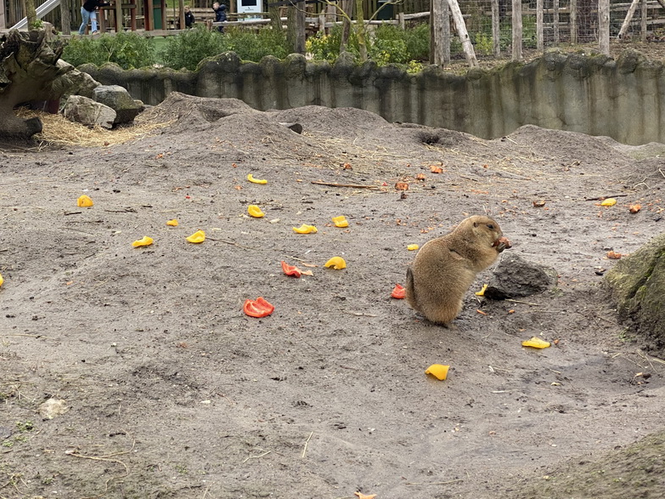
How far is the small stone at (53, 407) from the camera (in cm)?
327.9
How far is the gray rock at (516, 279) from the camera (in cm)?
477.0
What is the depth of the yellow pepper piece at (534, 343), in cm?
422.3
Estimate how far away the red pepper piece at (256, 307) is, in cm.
441.8
